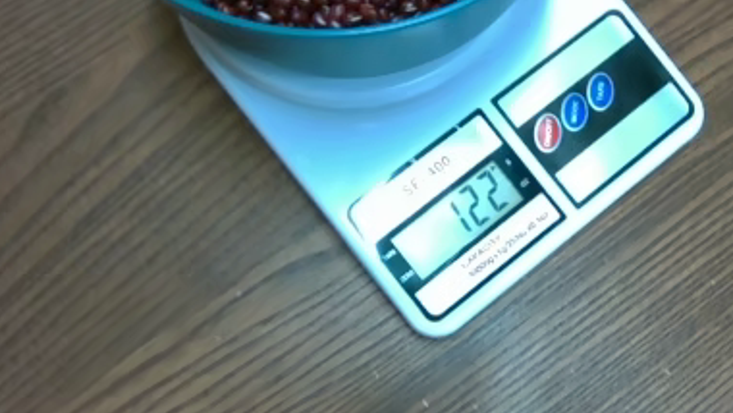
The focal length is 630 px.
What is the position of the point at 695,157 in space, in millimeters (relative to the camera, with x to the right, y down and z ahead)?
(142, -22, 258)

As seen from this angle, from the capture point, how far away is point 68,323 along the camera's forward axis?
0.869ft

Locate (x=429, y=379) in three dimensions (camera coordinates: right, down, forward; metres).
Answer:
(0.025, 0.069, 0.245)

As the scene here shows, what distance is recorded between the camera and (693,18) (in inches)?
10.85

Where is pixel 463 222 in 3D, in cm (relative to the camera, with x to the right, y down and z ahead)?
(3.8, 0.7, 24.2)

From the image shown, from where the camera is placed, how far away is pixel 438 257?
24.0cm

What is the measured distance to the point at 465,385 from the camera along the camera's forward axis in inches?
9.57

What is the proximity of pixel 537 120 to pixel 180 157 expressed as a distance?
15.1 cm

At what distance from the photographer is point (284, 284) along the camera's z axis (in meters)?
0.261

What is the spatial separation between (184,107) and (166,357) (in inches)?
4.23

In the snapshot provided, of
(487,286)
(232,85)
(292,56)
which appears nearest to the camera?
(292,56)

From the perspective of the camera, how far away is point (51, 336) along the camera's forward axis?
26.4 centimetres

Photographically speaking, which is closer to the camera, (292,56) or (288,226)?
(292,56)

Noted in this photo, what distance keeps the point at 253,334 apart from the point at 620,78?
0.182 meters

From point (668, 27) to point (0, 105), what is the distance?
0.974 ft

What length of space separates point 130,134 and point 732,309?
265 millimetres

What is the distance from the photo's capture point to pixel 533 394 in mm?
239

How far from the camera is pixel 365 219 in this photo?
24.4 centimetres

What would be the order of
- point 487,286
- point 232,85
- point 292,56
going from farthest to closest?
point 232,85 → point 487,286 → point 292,56

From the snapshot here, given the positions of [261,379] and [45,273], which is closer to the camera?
[261,379]

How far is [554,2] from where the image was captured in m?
0.257

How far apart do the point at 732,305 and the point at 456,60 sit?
5.94 inches
